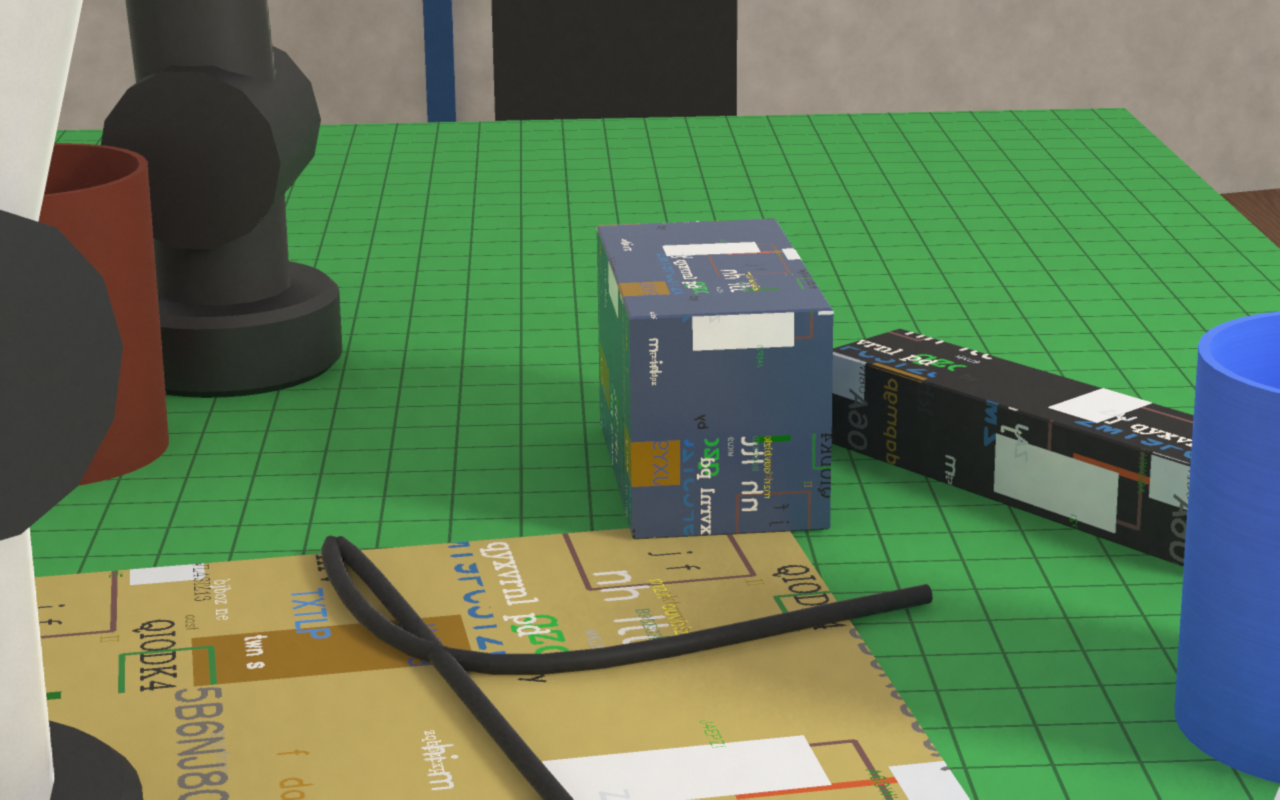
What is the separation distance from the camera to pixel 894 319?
3.643 feet

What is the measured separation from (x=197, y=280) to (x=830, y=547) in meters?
0.32

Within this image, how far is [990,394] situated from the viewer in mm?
894

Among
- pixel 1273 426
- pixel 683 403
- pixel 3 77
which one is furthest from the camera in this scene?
pixel 683 403

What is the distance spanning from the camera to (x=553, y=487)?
0.92 metres

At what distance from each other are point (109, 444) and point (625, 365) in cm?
20.8

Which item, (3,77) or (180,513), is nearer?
(3,77)

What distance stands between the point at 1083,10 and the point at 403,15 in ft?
3.48

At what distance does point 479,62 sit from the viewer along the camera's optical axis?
11.492ft

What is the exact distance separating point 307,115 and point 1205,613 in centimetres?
49.2

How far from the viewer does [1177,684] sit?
72.4cm

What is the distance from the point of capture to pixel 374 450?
955 mm

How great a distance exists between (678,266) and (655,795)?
263 mm

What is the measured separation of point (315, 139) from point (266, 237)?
2.35 inches

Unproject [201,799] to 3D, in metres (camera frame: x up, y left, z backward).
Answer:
(-0.111, 0.122, -0.685)

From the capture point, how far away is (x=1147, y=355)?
105.6cm

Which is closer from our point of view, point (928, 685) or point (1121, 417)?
point (928, 685)

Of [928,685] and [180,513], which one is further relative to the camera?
[180,513]

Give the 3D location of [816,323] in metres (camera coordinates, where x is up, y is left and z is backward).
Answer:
(0.026, -0.061, -0.843)

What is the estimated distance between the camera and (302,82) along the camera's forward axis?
1048 millimetres

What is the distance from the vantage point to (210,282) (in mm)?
1018

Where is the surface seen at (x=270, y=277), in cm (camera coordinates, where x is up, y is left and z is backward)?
(5.1, 15.5, -103.0)

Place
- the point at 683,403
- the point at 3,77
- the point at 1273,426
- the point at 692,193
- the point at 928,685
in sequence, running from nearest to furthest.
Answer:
the point at 3,77 → the point at 1273,426 → the point at 928,685 → the point at 683,403 → the point at 692,193
